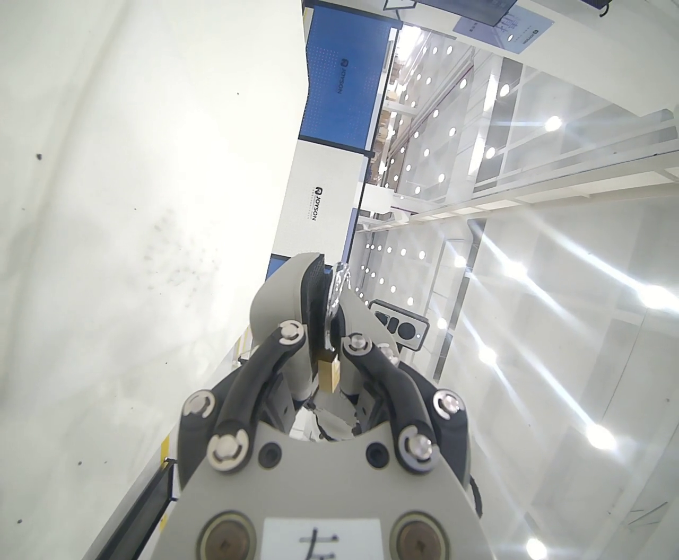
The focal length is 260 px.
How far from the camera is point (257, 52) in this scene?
252 mm

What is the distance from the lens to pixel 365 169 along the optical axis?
8.947 feet

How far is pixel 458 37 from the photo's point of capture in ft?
7.841

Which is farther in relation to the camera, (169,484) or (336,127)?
(336,127)

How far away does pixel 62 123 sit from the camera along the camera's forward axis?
0.298 feet

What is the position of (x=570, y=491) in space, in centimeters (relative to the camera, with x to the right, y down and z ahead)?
(361.6, 317.5, 335.9)

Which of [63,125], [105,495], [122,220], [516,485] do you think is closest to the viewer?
[63,125]

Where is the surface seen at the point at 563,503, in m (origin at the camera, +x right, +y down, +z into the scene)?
(3.561, 3.405, 3.403)

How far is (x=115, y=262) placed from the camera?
141 millimetres

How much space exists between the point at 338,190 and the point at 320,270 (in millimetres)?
2819

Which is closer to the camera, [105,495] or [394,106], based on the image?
[105,495]

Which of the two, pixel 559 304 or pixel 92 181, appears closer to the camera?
pixel 92 181

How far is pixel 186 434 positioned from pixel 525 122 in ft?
19.862

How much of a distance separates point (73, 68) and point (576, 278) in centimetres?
530.6

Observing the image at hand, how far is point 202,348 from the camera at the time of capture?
1.068 ft

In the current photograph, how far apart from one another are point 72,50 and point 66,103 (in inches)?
0.80

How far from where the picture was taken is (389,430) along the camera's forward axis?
0.066m

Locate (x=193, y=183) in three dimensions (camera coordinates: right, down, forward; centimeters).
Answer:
(-11.1, -7.9, 20.2)

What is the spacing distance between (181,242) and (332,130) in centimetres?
292.2

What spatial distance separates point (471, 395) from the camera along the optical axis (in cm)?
491.2

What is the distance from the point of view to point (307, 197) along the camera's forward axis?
9.158 ft

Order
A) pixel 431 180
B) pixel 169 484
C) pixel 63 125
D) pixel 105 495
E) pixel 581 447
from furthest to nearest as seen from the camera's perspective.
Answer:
pixel 431 180 → pixel 581 447 → pixel 169 484 → pixel 105 495 → pixel 63 125

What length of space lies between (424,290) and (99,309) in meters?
6.705
